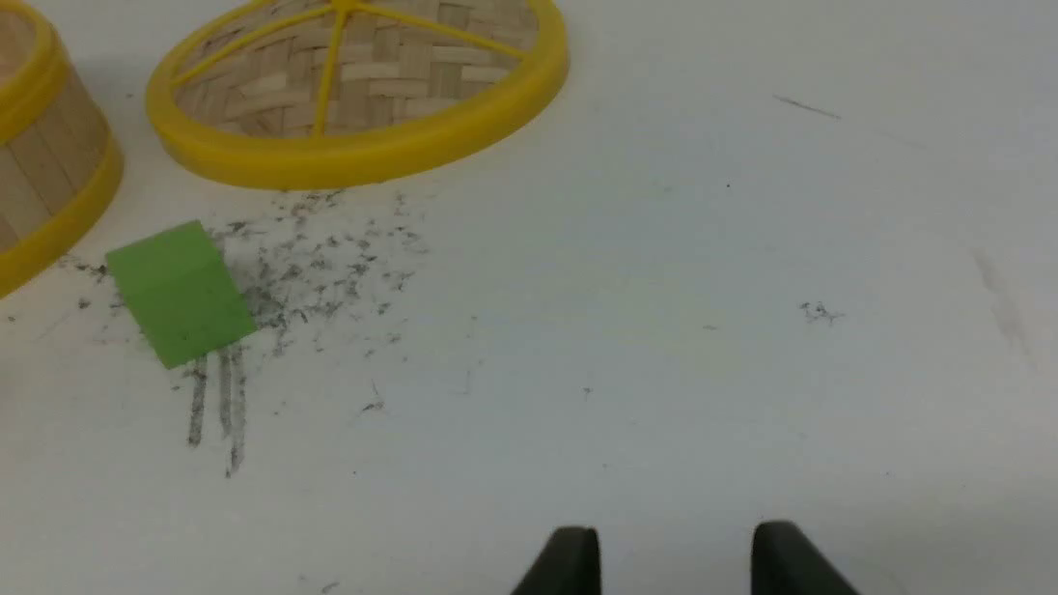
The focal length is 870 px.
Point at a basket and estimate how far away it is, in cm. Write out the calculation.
Pixel: (320, 93)
Edge pixels: (147, 94), (555, 94)
Size in the image = 555 - 147 = 408 px
Physical size ≈ 18.0 cm
Distance from the camera = focal length · physical size / size in the image = 870 · 18.0 / 408 = 38.4 cm
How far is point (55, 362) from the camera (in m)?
0.290
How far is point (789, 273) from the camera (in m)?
0.292
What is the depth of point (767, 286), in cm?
28.9
